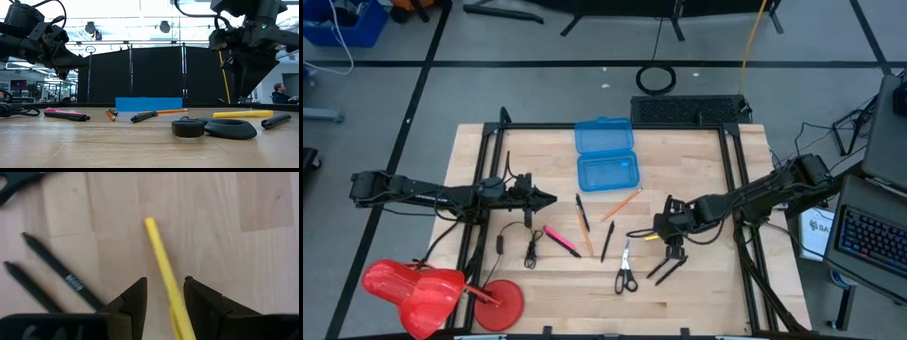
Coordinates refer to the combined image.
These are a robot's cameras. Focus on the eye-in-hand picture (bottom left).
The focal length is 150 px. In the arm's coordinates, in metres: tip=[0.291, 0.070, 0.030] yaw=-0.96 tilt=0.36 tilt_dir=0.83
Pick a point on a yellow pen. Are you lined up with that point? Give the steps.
Yellow pen: pixel (162, 272)
Where the gripper would land: (164, 277)
Error right in the image ≈ -0.001 m
Error up in the image ≈ 0.004 m
Image right, in the arm's axes = (cos(yaw), sin(yaw)) = (cos(-0.96), sin(-0.96)) = (0.574, -0.819)
Image up, in the arm's axes = (-sin(yaw), cos(yaw)) = (0.819, 0.574)
Move = error right × image right + error up × image up = -0.001 × (0.574, -0.819) + 0.004 × (0.819, 0.574) = (0.003, 0.003) m
Goal = tip + move = (0.291, 0.070) + (0.003, 0.003) = (0.294, 0.073) m
Distance to move = √(0.003² + 0.003²) = 0.004 m
Lined up (within 0.02 m)? 0.004 < 0.02, so yes
